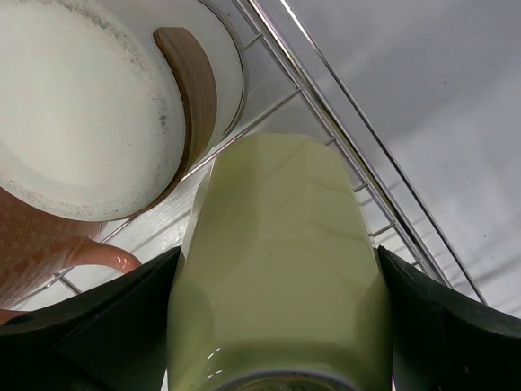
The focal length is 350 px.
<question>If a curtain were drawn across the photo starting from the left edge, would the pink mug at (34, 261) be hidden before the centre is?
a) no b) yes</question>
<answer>b</answer>
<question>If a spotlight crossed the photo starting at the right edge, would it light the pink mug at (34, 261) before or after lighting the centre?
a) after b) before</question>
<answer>a</answer>
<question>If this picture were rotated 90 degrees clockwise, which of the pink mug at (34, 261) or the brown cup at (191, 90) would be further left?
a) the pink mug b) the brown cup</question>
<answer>a</answer>
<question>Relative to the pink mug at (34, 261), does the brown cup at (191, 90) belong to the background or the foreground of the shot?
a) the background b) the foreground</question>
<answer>b</answer>
